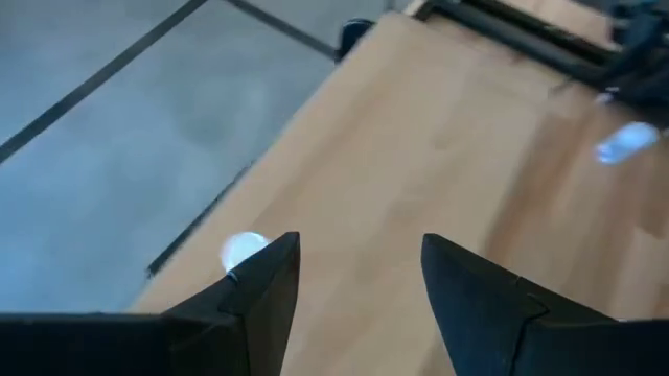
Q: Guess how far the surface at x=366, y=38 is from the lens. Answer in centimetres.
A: The depth is 36.2 cm.
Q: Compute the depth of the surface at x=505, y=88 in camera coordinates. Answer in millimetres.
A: Estimated at 341 mm.
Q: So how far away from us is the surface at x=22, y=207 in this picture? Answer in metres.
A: The surface at x=22, y=207 sits about 1.298 m away.
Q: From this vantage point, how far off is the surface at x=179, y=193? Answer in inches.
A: 53.0 in from the camera.
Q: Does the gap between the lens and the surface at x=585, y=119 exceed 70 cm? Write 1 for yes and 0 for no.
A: 0
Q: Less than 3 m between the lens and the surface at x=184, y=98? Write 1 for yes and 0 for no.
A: 1
